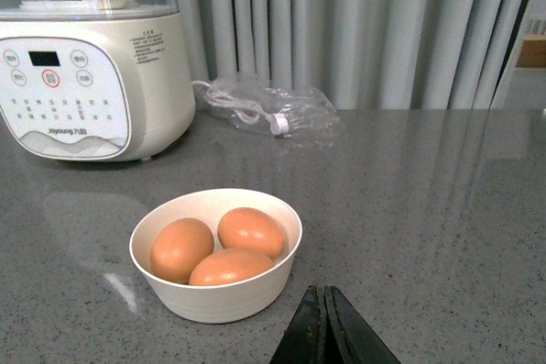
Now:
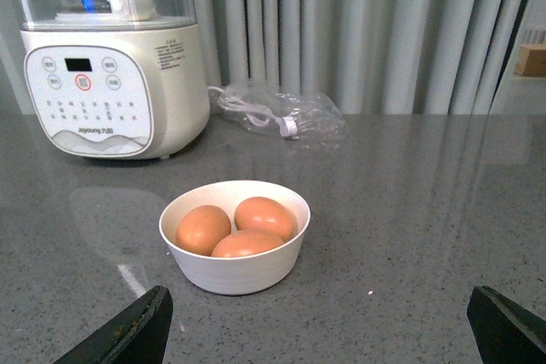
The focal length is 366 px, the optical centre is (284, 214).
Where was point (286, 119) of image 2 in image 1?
[277, 116]
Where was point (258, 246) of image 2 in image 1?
[243, 270]
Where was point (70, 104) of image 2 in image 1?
[38, 102]
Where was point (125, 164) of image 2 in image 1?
[102, 167]
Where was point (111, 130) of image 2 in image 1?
[84, 131]
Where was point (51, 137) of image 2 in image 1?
[19, 138]
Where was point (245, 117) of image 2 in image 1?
[234, 114]
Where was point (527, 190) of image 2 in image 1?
[536, 193]
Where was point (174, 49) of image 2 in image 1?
[152, 41]
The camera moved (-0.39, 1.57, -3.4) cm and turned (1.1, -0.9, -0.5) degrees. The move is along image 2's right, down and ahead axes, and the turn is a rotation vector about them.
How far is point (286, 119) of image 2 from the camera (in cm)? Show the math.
Same point in image 1: (277, 116)
Lens distortion: small
With the camera's turn undone = (277, 116) rotated by (-1.1, 0.9, 0.5) degrees = (284, 123)
Disparity in y = 123 - 119 = 4 px, too small to triangulate
Estimated depth ≈ 56.8 cm
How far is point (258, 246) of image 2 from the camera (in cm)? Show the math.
Same point in image 1: (243, 270)
Lens distortion: small
With the camera's turn undone = (243, 270) rotated by (-1.1, 0.9, 0.5) degrees = (248, 277)
Disparity in y = 277 - 246 = 31 px
Pixels from centre = 277 - 214 = 63 px
Depth = (focal length · move down - pixels from centre · move ahead) / disparity = (366 · 1.57 - 63 · (-3.4)) / 31 = (574.62 - (-214.2)) / 31 = 788.82 / 31 = 25.4 cm
